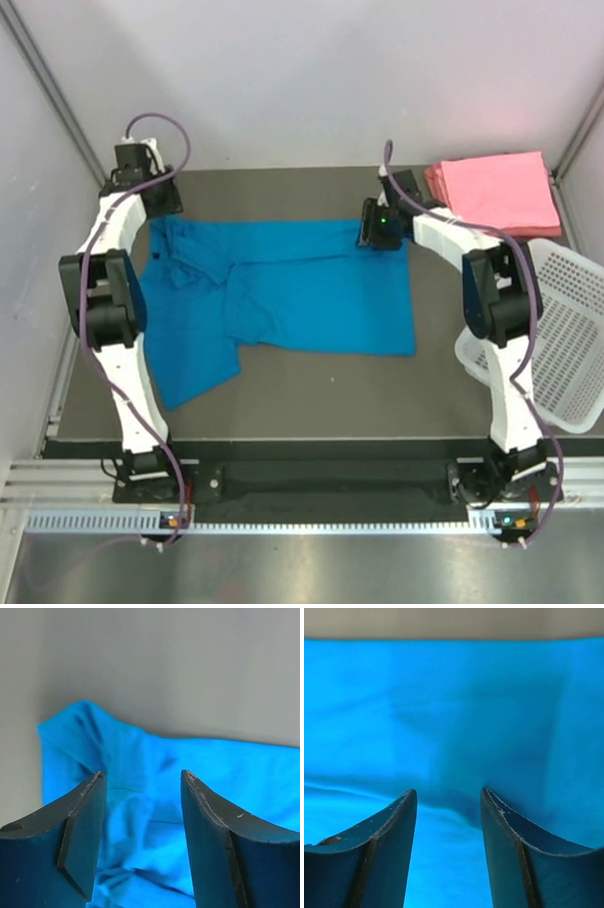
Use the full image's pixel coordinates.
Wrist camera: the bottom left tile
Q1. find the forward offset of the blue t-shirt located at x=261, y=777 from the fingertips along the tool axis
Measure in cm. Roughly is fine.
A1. around 5cm

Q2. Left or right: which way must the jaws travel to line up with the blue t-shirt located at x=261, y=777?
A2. right

